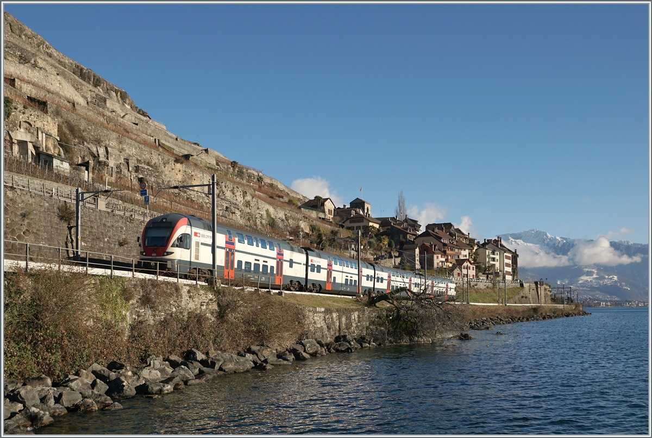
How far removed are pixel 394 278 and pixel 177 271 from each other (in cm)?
4298

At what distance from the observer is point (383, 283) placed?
6253 centimetres

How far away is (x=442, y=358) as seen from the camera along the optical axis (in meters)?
33.0

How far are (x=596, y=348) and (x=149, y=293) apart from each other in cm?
3844

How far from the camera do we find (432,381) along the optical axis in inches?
993

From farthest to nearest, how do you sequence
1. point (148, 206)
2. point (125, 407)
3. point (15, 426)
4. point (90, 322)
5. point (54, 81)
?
point (54, 81)
point (148, 206)
point (90, 322)
point (125, 407)
point (15, 426)

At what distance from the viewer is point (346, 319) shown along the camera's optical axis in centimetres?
3909

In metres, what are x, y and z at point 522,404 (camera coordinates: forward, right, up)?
(21.08, 8.12, -7.63)

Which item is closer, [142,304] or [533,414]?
[533,414]

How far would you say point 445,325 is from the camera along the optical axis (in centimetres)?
4225

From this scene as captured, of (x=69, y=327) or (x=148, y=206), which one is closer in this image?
(x=69, y=327)

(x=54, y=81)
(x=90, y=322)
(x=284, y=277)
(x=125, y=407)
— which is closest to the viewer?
(x=125, y=407)

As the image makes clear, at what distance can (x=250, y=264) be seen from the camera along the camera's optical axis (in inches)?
1433

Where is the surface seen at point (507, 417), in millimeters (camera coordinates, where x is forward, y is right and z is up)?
(18844, 6697, -7297)

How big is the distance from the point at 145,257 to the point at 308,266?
17.1m

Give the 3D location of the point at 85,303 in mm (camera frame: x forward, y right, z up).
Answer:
(20641, -9704, -3410)

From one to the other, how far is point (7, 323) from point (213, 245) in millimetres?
13521

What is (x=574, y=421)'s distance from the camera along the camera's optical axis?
18.6m

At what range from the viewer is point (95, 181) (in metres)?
52.8

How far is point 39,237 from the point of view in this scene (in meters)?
33.6

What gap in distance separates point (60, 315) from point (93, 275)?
9.25 feet

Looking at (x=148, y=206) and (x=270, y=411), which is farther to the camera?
(x=148, y=206)

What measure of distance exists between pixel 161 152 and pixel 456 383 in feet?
202
